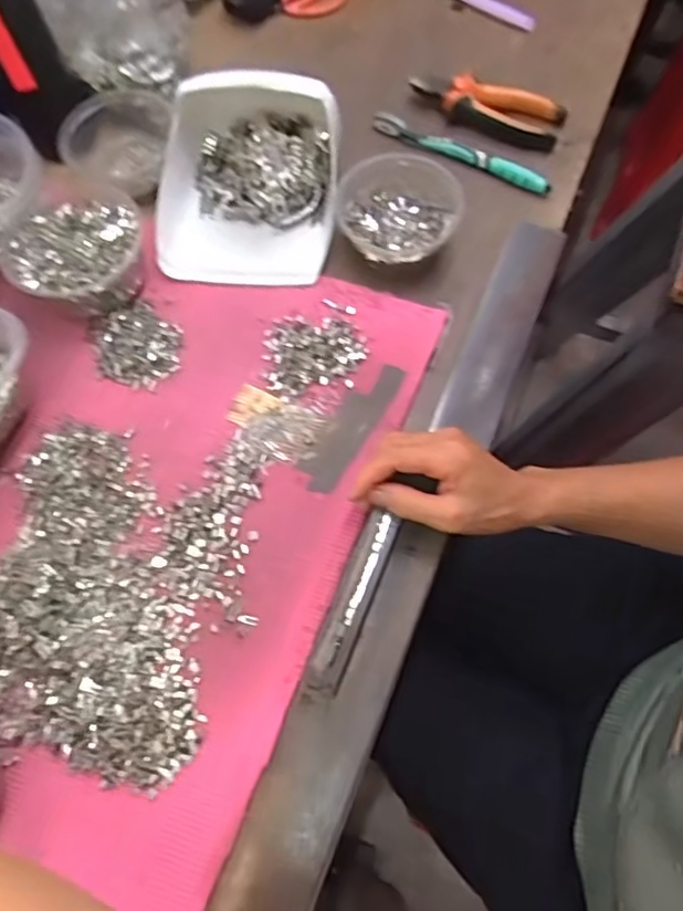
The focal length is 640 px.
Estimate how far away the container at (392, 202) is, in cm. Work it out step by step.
Opposite edges: (335, 208), (463, 208)
Actual span parallel to the image plane ≈ 11.2 cm
Span in pixels = 463 − 335 = 128 px
Distance = focal length × actual span ÷ span in pixels = 640 × 11.2 ÷ 128 = 56.0 cm
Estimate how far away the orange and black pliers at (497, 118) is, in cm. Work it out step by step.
Opposite edges: (408, 79), (558, 129)
Actual span parallel to the image plane ≈ 15.4 cm
Span in pixels = √((558 − 408)² + (129 − 79)²) = 158 px
Distance = focal length × actual span ÷ span in pixels = 640 × 15.4 ÷ 158 = 62.4 cm
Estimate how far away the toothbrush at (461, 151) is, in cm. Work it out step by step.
Opposite edges: (373, 118), (551, 189)
Actual span parallel to the image plane ≈ 18.5 cm
Span in pixels = √((551 − 373)² + (189 − 118)²) = 192 px
Distance = focal length × actual span ÷ span in pixels = 640 × 18.5 ÷ 192 = 61.7 cm
